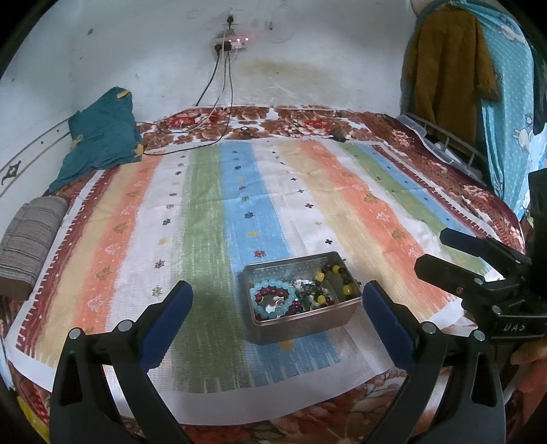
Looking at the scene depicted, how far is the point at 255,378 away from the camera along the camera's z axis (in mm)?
209

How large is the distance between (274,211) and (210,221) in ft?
0.473

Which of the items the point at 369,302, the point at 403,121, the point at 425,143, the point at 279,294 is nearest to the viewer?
the point at 369,302

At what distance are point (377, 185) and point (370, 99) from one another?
2.842 ft

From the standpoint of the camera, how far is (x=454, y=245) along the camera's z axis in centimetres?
16.1

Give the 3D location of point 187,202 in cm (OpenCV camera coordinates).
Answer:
(-22.0, -5.6, 47.9)

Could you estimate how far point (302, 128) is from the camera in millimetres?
936

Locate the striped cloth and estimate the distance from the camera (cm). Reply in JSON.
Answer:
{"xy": [205, 212], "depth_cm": 45.8}

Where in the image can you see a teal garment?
(101, 137)

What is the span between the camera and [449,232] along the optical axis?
166 millimetres

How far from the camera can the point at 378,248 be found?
0.406 metres

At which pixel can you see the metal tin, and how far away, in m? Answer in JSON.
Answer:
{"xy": [337, 321], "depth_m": 0.259}

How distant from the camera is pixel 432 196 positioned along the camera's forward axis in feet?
2.017

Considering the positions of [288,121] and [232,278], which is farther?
[288,121]

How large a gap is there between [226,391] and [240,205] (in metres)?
0.388

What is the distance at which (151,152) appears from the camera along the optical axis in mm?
711

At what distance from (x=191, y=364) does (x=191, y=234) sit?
253 millimetres

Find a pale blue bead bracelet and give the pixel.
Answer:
[272,301]

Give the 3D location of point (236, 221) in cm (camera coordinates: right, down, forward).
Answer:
(-8.8, -0.9, 44.4)

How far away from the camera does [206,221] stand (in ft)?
1.432

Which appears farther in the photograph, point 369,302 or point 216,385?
point 216,385
